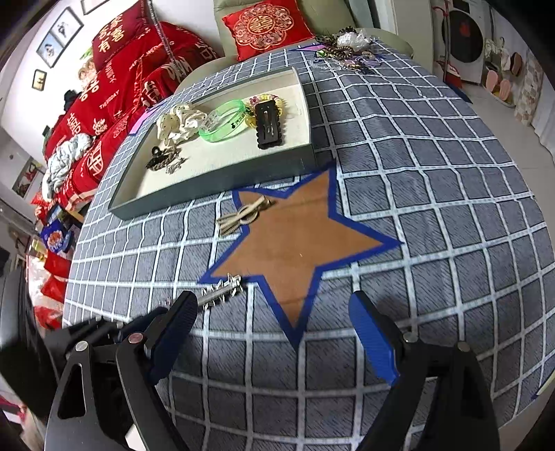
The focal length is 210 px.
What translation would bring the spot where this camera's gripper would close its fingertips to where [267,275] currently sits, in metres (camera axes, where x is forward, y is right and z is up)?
(0.034, -0.004, 0.006)

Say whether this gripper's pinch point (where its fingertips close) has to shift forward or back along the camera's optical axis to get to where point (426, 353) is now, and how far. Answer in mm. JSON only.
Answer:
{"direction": "back", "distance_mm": 72}

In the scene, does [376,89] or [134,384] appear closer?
[134,384]

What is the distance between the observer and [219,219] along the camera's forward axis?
0.20 m

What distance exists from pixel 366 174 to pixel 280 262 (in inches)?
4.24

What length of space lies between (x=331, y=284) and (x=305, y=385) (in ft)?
0.25

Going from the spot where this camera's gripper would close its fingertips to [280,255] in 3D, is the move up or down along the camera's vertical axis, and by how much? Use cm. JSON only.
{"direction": "up", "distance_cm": 2.2}

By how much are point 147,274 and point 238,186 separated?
0.14 metres

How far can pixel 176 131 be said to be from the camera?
11.36 inches

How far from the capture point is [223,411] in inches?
4.94

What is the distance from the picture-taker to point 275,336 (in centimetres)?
14.2

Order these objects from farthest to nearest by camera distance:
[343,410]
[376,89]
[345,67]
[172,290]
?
1. [345,67]
2. [376,89]
3. [172,290]
4. [343,410]

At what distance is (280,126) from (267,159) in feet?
0.30

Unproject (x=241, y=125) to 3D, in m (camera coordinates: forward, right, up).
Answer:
(0.260, -0.041, 0.152)

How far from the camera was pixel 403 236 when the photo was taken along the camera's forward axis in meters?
0.14

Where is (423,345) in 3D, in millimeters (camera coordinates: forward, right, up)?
(62, 62, -44)

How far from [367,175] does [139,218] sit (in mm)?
288

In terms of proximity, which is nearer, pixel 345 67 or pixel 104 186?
pixel 345 67

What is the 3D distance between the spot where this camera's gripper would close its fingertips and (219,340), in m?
0.07

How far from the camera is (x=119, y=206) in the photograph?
0.768ft

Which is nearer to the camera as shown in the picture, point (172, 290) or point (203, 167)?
point (172, 290)

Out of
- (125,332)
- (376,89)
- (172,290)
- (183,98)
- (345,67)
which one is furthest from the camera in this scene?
(183,98)

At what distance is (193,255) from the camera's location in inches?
7.70

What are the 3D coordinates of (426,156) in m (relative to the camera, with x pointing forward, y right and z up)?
(0.158, 0.152, 0.079)

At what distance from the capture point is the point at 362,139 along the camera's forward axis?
19.0 centimetres

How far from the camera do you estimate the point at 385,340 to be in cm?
6.9

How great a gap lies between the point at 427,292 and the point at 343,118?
20.3 cm
